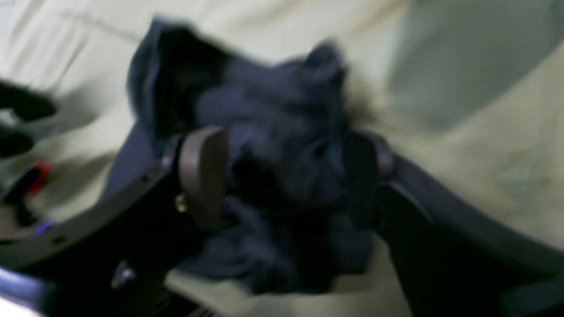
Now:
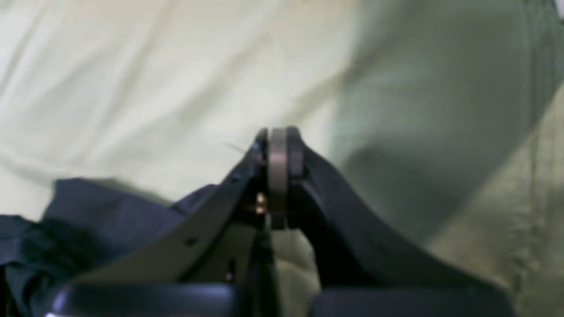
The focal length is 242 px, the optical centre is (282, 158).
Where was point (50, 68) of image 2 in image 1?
out of view
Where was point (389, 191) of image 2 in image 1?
[453, 78]
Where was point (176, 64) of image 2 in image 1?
out of view
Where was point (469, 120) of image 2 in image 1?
[532, 32]
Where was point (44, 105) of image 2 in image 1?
out of view
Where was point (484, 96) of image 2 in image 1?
[548, 15]
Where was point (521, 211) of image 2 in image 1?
[559, 106]
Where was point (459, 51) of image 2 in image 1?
out of view
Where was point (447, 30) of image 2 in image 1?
out of view
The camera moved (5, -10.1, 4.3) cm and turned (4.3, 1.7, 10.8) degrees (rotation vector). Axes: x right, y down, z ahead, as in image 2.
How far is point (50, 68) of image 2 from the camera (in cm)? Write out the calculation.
Same point in image 1: out of view, so can't triangulate
Estimated depth ≈ 24.2 cm
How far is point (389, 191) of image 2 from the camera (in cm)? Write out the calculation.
Same point in image 1: (453, 78)
Lens distortion: small
Without the rotation = (453, 78) rotated by (-4.3, -1.7, -10.8) degrees = (423, 71)
Parallax in y = 71 − 191 = -120 px
Pixels from centre = 71 − 158 = -87 px
Depth = (focal length × move down − pixels from centre × move ahead) / parallax = (242 × (-10.1) − (-87) × 4.3) / (-120) = (-2444.2 − (-374.1)) / (-120) = -2070.1 / (-120) = 17.3 cm
